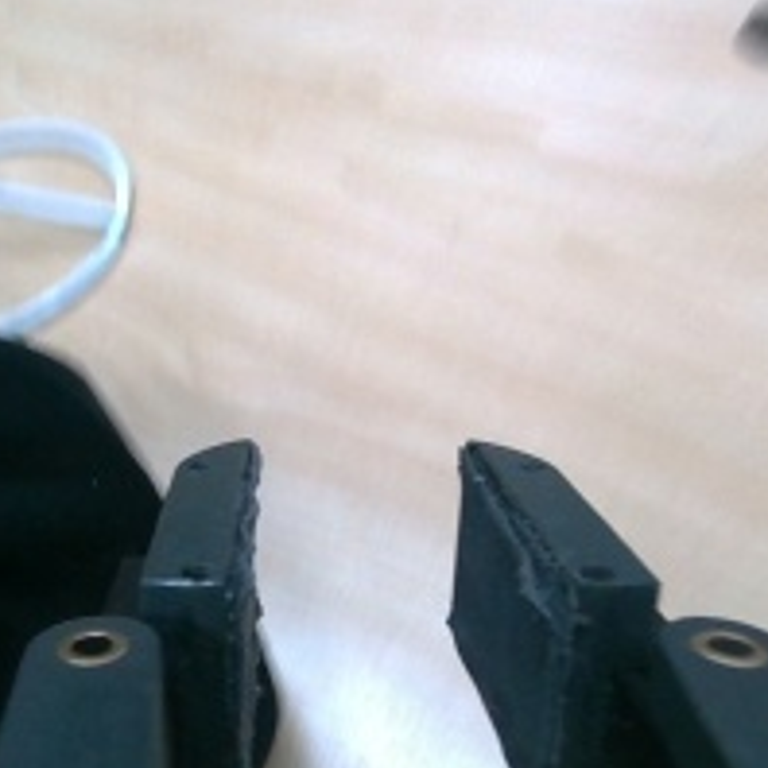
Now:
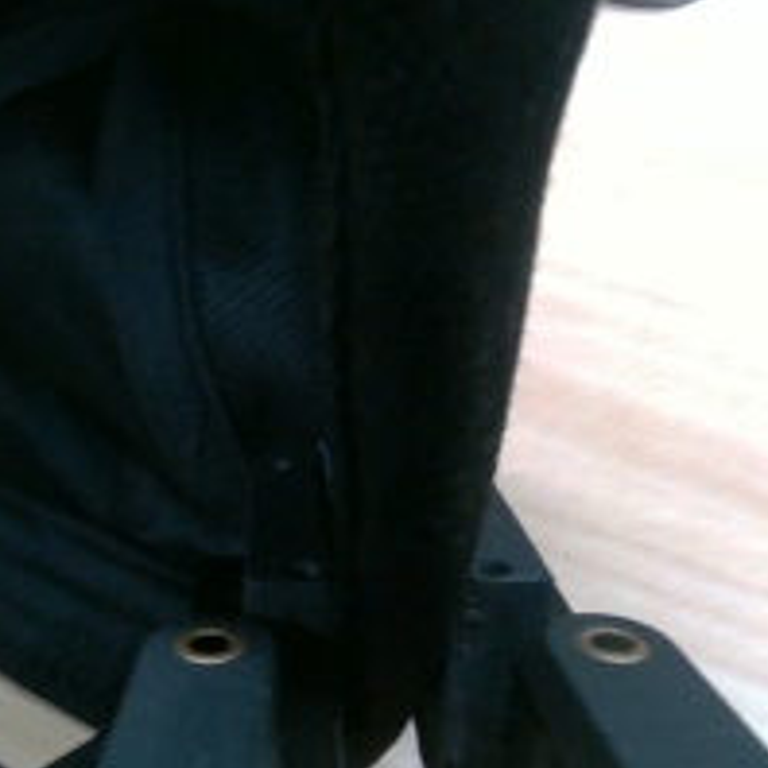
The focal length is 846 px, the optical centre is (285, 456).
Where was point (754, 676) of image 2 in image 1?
out of view
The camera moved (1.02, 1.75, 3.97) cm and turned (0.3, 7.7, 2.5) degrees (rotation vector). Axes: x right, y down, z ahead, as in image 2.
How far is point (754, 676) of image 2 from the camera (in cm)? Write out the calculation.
Match in image 1: out of view, so can't triangulate
Depth ≈ 15.8 cm
